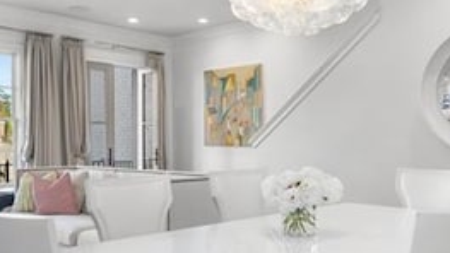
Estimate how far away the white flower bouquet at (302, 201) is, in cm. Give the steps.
Endpoints: (261, 192), (343, 192)
Real size ≈ 34.0 cm
Apparent size = 343 − 261 = 82 px
Focal length ≈ 490 px
Distance = focal length × real size ÷ apparent size = 490 × 34.0 ÷ 82 = 203.2 cm
